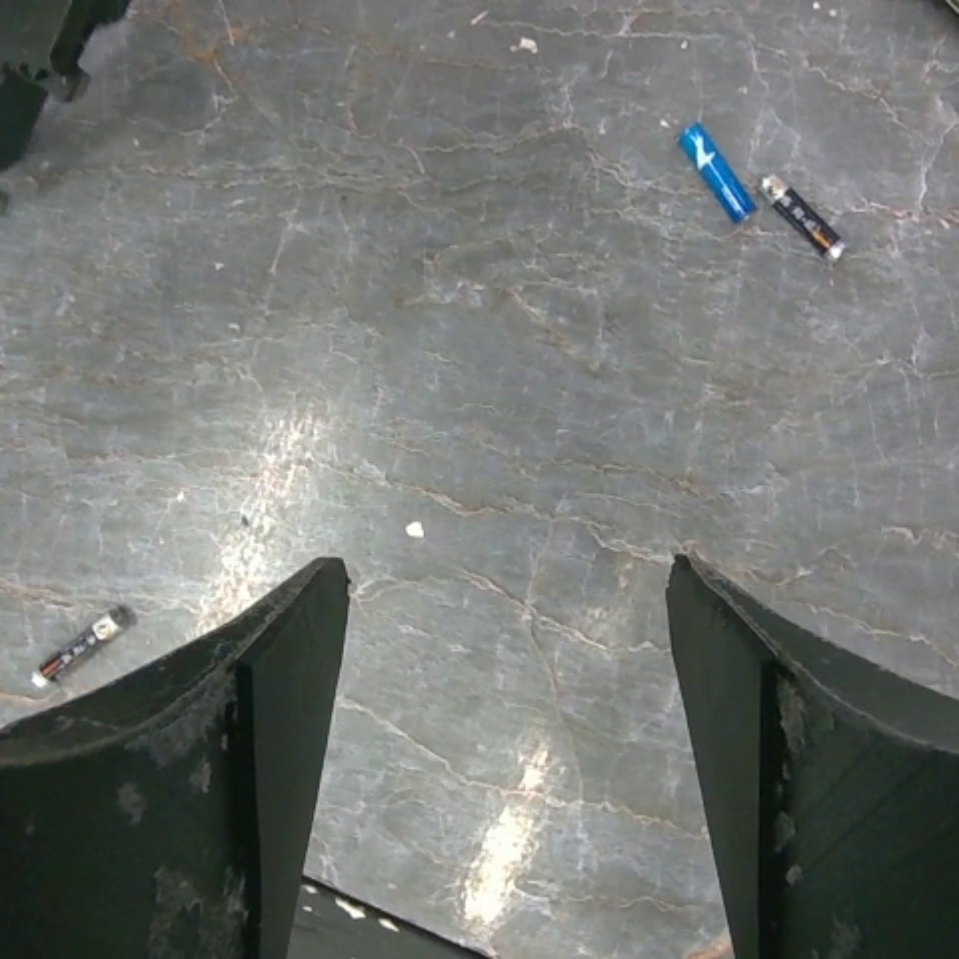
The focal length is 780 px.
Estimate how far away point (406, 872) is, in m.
0.32
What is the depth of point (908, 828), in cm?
6.1
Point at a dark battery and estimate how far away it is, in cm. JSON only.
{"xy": [804, 216], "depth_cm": 30.5}
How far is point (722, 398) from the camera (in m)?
0.32
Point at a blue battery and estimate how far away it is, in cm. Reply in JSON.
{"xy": [718, 172], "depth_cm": 30.5}
